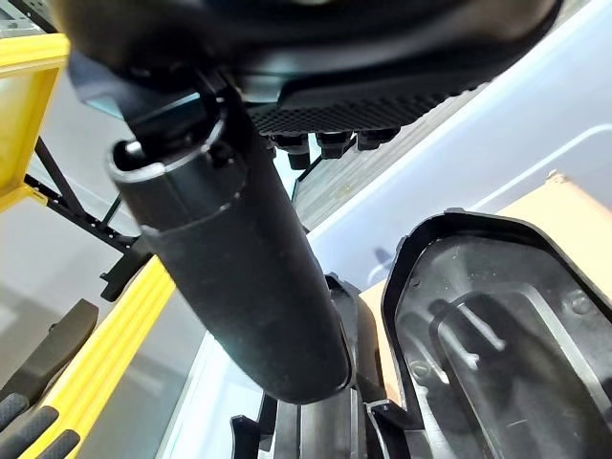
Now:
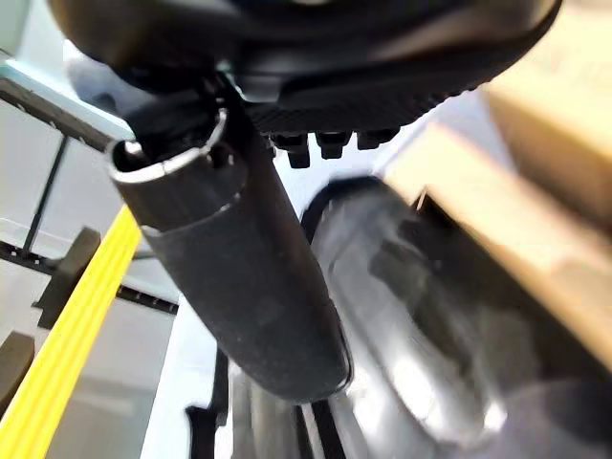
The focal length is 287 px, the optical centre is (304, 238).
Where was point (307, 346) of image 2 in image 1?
on the gripper
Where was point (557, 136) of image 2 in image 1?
out of view
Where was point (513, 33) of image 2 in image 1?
on the gripper
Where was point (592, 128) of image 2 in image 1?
out of view
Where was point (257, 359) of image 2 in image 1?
on the gripper
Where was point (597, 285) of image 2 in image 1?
out of view
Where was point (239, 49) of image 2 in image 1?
on the gripper
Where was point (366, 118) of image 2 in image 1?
on the gripper
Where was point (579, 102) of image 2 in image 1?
out of view
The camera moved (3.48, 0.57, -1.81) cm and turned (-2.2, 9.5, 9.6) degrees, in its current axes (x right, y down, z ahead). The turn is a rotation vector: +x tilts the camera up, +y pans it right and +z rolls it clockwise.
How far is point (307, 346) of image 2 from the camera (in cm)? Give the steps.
In image 1: it moves with the camera, so can't triangulate
Depth: about 7.9 cm
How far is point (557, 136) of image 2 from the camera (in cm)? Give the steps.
In image 1: out of view, so can't triangulate
Depth: about 15.5 cm
